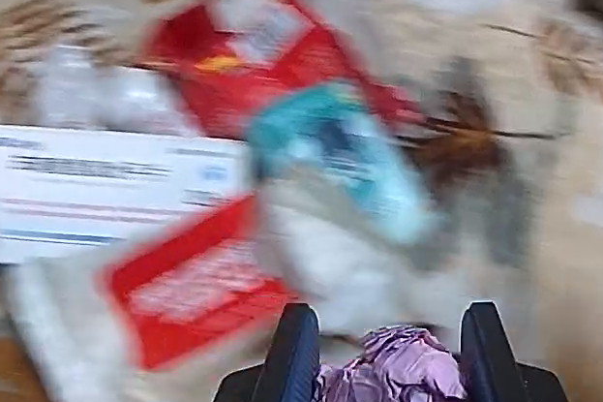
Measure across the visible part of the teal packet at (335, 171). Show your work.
Real size ≈ 7.3 cm
Opposite edges: (277, 99), (397, 247)
Size in the image = √((397 − 277)² + (247 − 99)²) = 191 px
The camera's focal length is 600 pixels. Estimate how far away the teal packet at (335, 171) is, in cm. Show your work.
Distance from the camera = focal length × real size / size in the image = 600 × 7.3 / 191 = 22.9 cm
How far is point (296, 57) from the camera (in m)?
0.270
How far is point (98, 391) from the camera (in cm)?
16.5
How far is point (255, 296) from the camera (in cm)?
17.3
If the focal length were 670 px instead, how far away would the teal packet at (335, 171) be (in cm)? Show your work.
Distance from the camera = focal length × real size / size in the image = 670 × 7.3 / 191 = 25.6 cm
